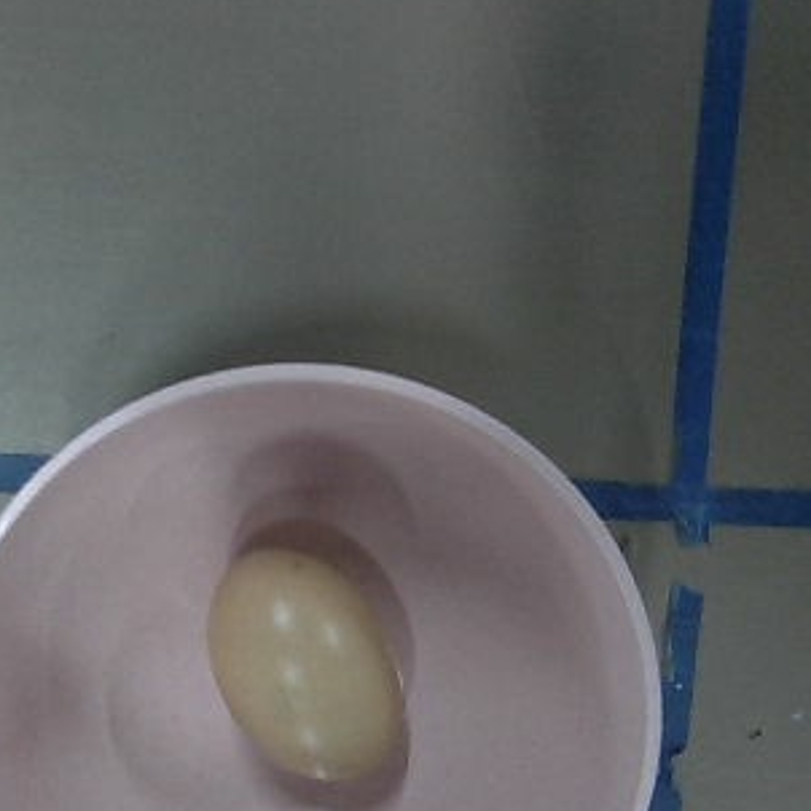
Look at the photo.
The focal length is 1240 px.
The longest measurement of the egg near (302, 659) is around 57 millimeters.
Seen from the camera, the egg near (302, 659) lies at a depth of 279 millimeters.
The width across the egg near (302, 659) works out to 39 millimeters.
